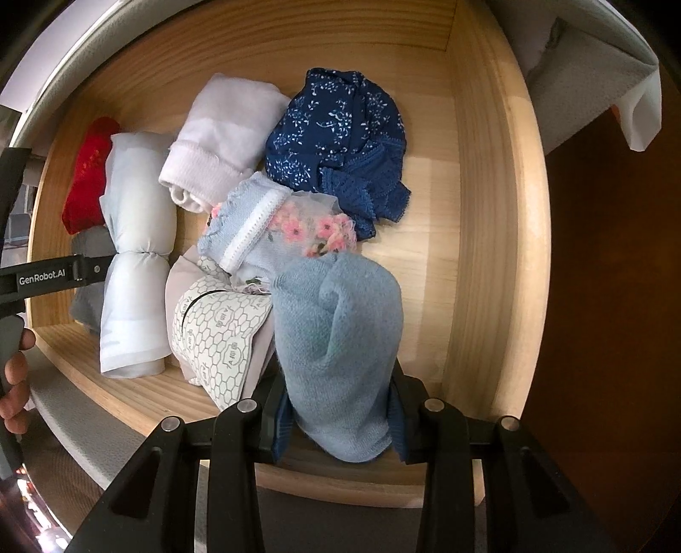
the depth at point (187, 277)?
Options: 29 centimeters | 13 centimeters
13 centimeters
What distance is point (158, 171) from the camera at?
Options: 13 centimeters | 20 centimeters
13 centimeters
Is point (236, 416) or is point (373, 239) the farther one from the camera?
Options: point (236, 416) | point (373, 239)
point (373, 239)
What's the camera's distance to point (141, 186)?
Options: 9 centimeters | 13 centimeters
13 centimeters
